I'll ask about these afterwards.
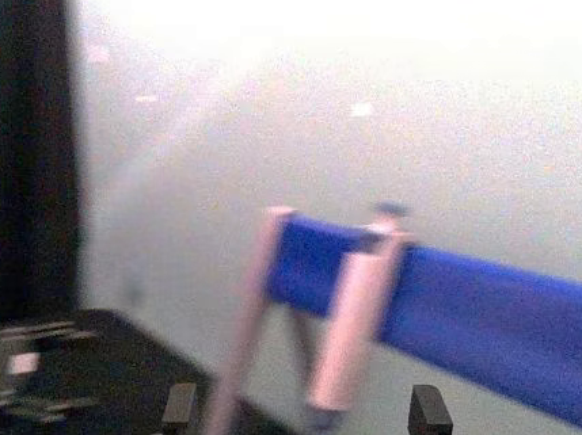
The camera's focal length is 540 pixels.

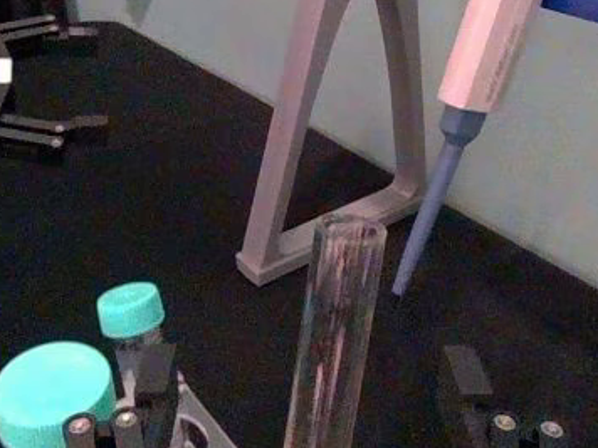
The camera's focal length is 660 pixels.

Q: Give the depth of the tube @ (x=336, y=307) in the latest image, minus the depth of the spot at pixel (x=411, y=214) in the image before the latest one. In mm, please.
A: -314 mm
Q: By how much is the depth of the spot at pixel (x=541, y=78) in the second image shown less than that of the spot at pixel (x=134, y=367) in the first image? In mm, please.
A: 314 mm
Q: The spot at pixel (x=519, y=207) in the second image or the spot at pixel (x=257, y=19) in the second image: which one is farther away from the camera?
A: the spot at pixel (x=257, y=19) in the second image
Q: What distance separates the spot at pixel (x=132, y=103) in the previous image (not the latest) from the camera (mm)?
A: 866 mm
